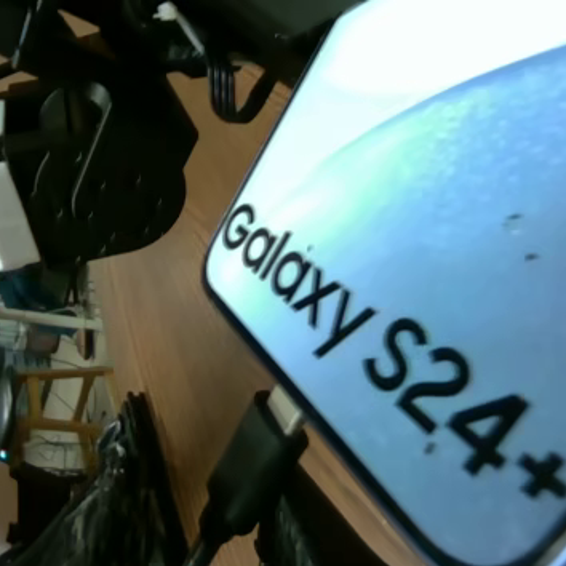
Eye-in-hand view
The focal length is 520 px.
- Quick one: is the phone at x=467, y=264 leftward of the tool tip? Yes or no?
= no
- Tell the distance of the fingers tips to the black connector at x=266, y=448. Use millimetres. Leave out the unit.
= 18
